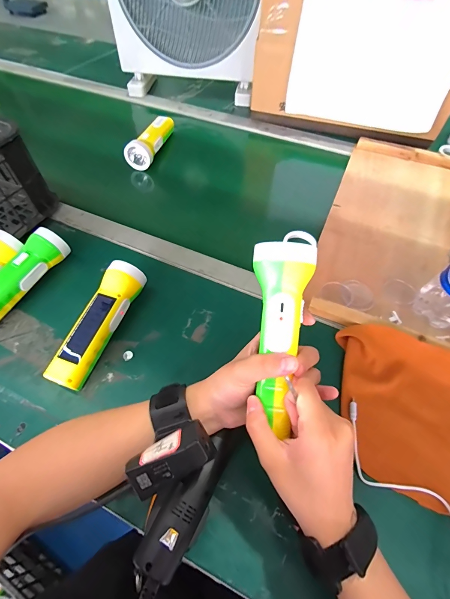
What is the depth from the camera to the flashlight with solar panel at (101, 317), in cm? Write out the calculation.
Edge pixels: (132, 264), (59, 385)
Actual span across the view: about 18.2 cm
Span in pixels = sqrt((132 - 59)^2 + (385 - 264)^2) = 141 px
Focal length: about 300 px
Depth = focal length * actual span / span in pixels = 300 * 18.2 / 141 = 38.7 cm
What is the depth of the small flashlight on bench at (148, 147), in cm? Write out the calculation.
Edge pixels: (166, 116), (132, 168)
Actual span across the view: about 13.7 cm
Span in pixels = sqrt((166 - 132)^2 + (168 - 116)^2) = 62 px
Depth = focal length * actual span / span in pixels = 300 * 13.7 / 62 = 66.3 cm
